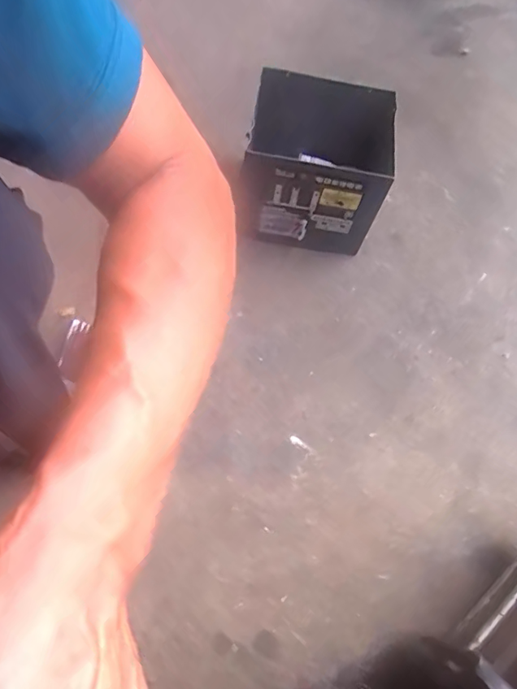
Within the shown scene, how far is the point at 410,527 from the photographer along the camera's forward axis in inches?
20.92

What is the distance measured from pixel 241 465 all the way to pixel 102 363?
1.206 feet

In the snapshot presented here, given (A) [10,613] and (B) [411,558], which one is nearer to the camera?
(A) [10,613]

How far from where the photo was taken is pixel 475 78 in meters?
0.95

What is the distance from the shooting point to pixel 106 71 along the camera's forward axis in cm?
21.1

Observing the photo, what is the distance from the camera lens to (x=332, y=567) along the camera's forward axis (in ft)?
1.68

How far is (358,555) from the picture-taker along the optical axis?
0.52 m

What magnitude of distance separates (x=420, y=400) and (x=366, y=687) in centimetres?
31.6

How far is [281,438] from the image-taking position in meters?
0.55

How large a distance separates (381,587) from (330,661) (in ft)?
0.29

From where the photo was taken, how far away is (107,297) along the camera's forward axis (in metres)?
0.22

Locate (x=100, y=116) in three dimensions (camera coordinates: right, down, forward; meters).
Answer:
(-0.071, -0.103, 0.213)

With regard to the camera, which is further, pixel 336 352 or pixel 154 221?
pixel 336 352

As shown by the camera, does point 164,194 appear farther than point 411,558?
No

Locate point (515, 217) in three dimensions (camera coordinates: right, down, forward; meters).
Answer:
(0.426, -0.211, 0.784)

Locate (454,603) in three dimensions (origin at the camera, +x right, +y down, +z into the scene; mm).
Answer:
(207, 273, 499)

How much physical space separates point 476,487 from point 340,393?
0.19 metres

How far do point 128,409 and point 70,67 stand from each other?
14.6cm

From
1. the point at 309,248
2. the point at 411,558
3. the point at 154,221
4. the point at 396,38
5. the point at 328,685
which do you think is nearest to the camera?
the point at 154,221

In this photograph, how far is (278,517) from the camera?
52.6 cm

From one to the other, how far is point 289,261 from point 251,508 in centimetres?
34.5

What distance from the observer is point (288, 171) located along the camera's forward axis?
22.99 inches

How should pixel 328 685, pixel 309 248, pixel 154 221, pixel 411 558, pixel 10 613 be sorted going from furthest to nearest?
pixel 309 248 → pixel 411 558 → pixel 328 685 → pixel 154 221 → pixel 10 613
